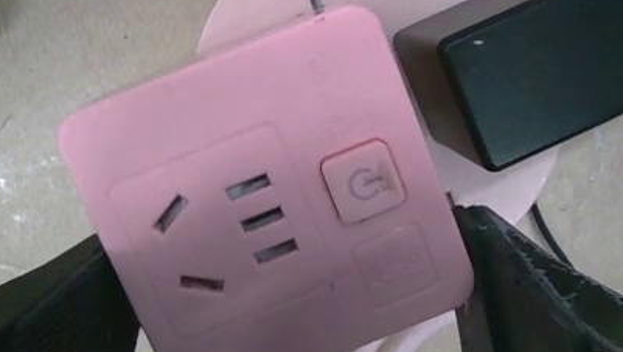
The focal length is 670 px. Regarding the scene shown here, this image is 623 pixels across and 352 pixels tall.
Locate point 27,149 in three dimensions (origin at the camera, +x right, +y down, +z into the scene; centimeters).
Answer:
(-8.3, -0.8, 20.1)

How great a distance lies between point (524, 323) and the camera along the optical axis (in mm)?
94

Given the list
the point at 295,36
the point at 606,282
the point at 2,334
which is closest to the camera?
the point at 2,334

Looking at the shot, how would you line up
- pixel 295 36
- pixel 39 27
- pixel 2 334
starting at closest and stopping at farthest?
pixel 2 334 < pixel 295 36 < pixel 39 27

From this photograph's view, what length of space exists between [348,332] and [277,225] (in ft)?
0.078

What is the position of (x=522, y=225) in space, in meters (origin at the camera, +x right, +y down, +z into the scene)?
(0.068, 0.016, 0.213)

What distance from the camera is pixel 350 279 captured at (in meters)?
0.120

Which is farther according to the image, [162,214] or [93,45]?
[93,45]

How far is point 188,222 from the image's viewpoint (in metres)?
0.116

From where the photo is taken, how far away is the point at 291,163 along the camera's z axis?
11.4 centimetres

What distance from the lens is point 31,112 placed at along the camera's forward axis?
0.650 feet

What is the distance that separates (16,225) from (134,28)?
6.9cm

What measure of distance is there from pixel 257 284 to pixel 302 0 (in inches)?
3.81

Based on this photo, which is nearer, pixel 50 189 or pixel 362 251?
pixel 362 251

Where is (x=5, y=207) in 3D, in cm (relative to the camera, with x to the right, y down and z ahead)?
(-9.1, 0.9, 20.4)

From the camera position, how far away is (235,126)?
112 millimetres

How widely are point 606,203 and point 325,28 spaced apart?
0.144m

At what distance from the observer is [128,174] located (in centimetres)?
11.4

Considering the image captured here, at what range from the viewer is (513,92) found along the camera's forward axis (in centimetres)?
12.8

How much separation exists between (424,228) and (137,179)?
0.050 metres

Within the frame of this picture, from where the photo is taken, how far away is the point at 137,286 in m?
0.118
